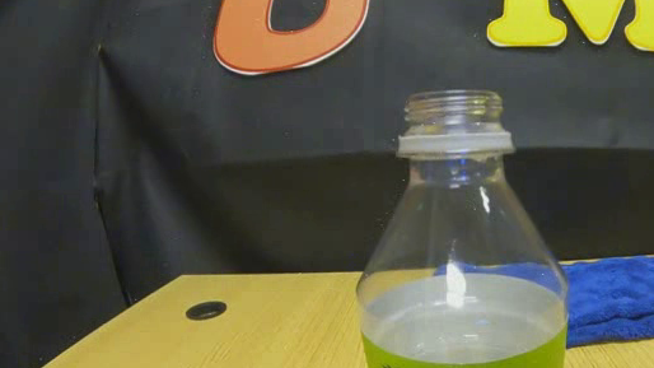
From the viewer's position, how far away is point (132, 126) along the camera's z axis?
26.09 inches

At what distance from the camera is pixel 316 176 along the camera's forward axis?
1.814ft

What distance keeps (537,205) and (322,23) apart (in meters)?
0.42

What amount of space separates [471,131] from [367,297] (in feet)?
0.18

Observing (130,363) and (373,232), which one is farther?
(373,232)

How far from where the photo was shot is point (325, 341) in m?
0.33

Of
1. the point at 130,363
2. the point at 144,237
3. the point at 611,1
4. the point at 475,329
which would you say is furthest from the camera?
the point at 144,237

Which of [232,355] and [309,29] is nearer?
[232,355]

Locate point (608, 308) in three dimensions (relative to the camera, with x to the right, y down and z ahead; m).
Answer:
(0.228, 0.114, 0.259)

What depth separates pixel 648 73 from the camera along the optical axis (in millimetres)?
393

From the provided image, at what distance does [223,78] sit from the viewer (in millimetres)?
610

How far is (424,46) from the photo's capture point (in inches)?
19.95

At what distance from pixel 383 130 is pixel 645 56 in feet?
1.22

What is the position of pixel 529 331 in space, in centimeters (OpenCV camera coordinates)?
(4.5, 3.9, 7.9)

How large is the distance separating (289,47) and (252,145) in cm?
17.0

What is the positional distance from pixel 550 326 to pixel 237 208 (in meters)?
0.55

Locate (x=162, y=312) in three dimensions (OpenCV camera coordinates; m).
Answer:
(-0.215, 0.162, 0.453)

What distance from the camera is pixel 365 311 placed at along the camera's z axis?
10.0cm

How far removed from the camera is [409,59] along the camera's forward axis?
1.684 feet

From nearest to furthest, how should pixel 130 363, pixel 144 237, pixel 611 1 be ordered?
pixel 130 363 → pixel 611 1 → pixel 144 237

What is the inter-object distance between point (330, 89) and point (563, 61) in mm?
309

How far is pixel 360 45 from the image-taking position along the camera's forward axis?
21.21 inches
